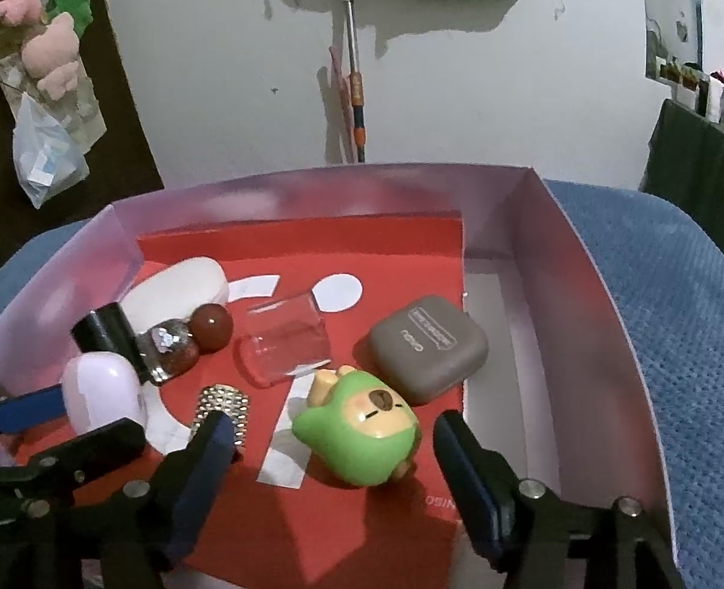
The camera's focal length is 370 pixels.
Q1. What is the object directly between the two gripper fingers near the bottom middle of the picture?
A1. A green toy figure

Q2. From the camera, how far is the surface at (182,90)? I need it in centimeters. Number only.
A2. 99.5

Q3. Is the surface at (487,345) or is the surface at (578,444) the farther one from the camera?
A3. surface at (487,345)

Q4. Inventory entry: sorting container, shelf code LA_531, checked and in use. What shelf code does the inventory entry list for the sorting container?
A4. The shelf code listed is LA_531.

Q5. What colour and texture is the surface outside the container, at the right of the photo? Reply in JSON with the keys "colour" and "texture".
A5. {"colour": "blue", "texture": "woven or bumpy"}

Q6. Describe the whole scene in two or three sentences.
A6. A black gripper reaches into a pinkish, high-sided tray holding a mix of small objects, including a green toy figure, a rounded grey case, a clear cup and a studded metal cylinder. The tray has a red sheet with white shapes in it and rests on a blue textured surface. Behind it are a pale wall with a pole against it and a dark panel with plush toys and a plastic bag hanging on it.

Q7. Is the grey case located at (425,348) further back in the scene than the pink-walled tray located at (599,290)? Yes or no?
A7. Yes

